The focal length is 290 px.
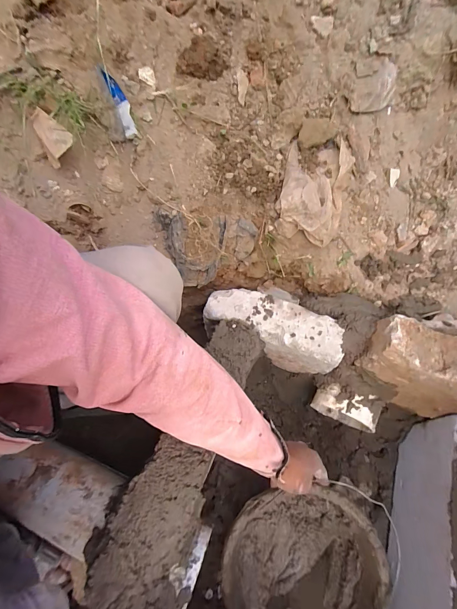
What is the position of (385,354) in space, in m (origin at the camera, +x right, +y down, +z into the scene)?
(0.233, 0.074, 0.436)

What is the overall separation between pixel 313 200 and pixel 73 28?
1.434 ft

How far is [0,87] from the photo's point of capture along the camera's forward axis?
1.371 ft

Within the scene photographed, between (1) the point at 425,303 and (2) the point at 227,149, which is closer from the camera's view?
(2) the point at 227,149

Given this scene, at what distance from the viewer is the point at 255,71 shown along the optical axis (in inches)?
18.37

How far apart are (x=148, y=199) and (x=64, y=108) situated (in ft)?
0.58

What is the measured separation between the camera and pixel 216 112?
0.47 metres

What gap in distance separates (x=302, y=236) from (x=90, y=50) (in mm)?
436

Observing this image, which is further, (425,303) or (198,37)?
(425,303)

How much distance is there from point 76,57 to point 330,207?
17.88 inches

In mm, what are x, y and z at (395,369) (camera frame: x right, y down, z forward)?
(252, 98, 446)

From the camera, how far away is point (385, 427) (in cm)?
61.5

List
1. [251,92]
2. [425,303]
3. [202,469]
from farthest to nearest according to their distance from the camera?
1. [425,303]
2. [251,92]
3. [202,469]

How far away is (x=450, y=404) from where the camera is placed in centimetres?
46.0

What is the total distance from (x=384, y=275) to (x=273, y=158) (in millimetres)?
297

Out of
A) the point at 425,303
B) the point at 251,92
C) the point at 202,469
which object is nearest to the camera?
the point at 202,469

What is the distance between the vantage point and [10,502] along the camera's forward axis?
443 millimetres

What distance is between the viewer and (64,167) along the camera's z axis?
0.50 m

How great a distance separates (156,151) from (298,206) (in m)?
0.25

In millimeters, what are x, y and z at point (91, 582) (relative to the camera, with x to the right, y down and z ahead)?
(-170, 346, 367)

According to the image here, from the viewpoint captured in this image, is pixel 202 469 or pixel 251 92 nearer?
pixel 202 469

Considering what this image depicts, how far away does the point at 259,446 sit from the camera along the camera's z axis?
35.1cm

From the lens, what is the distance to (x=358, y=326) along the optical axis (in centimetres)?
49.7
